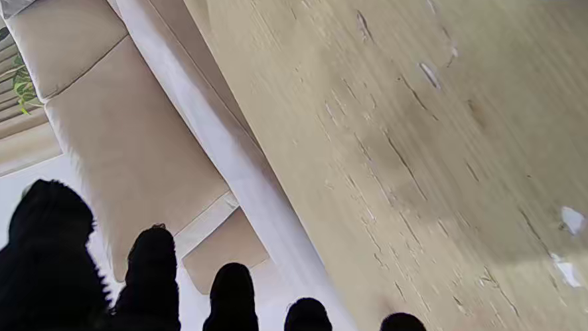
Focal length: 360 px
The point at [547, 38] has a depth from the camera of 12.7 cm.
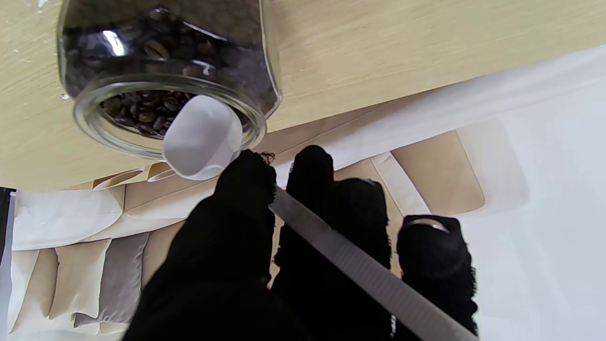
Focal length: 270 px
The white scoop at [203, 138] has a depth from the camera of 12.5 cm.
